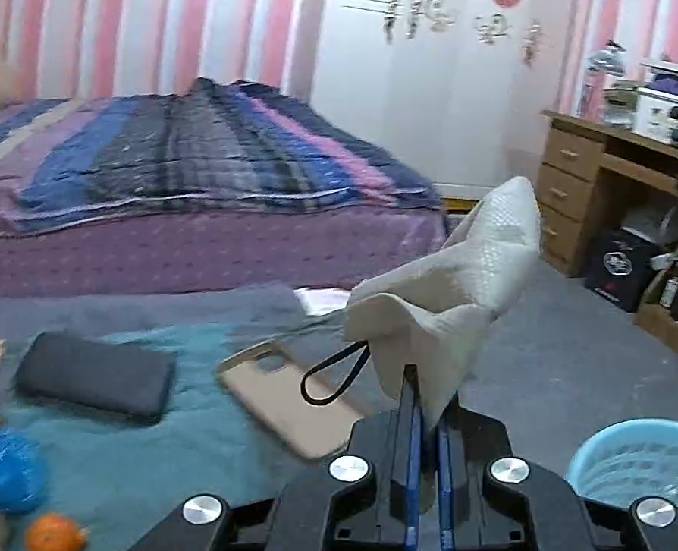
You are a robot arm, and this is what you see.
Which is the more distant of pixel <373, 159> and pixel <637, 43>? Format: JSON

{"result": "pixel <637, 43>"}

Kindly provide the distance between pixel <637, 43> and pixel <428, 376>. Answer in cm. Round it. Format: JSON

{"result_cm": 275}

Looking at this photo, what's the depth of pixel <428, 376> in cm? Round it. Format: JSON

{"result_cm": 10}

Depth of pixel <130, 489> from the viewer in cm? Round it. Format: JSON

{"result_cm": 29}

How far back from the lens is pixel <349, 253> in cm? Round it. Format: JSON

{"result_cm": 102}

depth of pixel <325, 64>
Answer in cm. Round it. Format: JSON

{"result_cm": 212}

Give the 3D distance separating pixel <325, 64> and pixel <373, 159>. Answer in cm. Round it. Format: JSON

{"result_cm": 117}

